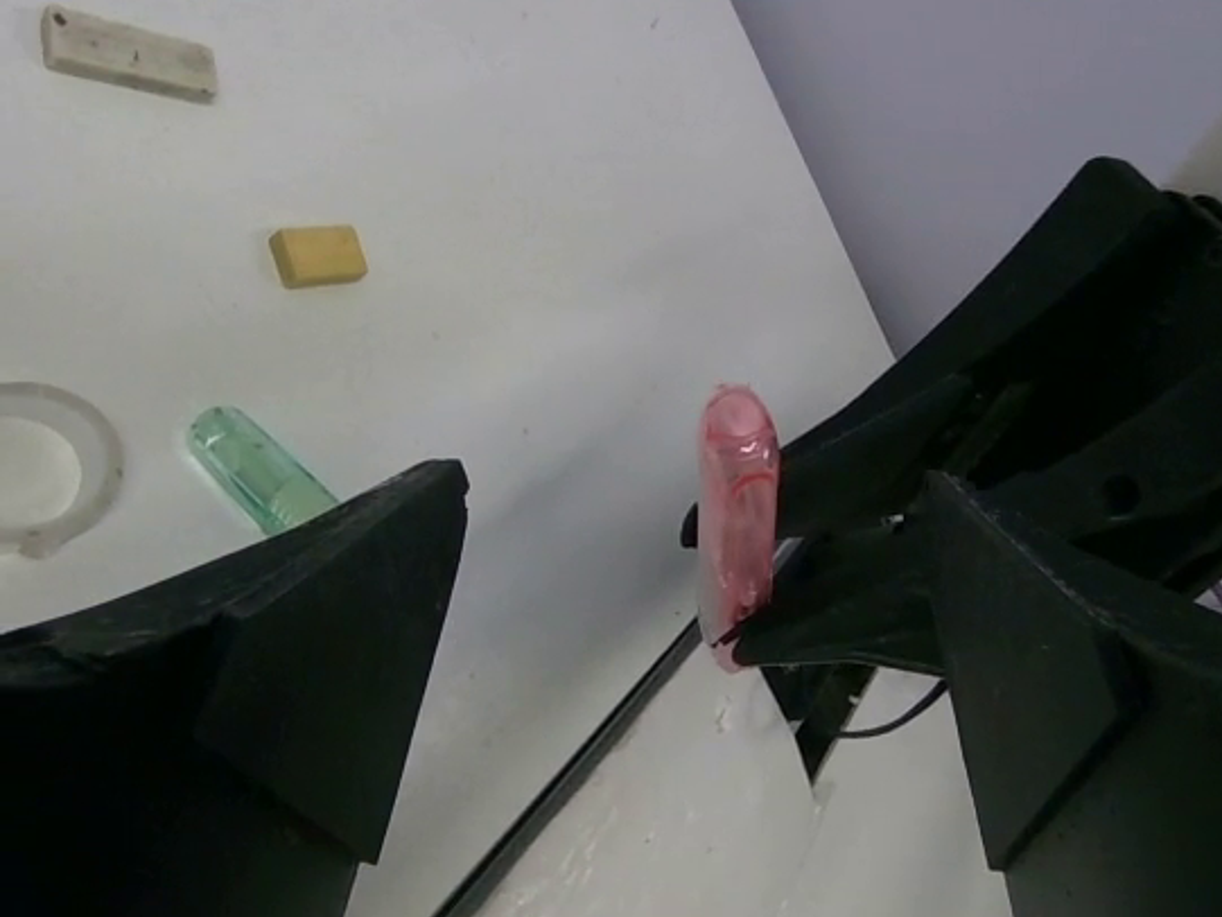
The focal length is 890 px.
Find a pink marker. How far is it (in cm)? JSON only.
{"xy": [735, 439], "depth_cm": 14.2}
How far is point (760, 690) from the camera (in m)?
0.499
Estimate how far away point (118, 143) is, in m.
0.319
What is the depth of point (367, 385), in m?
0.370
